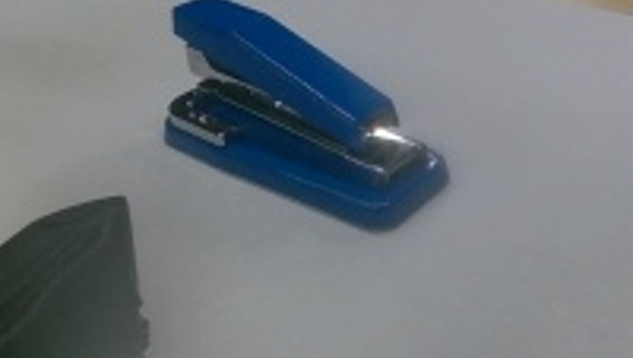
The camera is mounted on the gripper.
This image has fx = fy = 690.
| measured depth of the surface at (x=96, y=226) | 8.6 cm |
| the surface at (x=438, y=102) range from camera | 33.7 cm |
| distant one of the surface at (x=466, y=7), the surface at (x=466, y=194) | the surface at (x=466, y=7) |
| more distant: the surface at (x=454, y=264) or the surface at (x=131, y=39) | the surface at (x=131, y=39) |
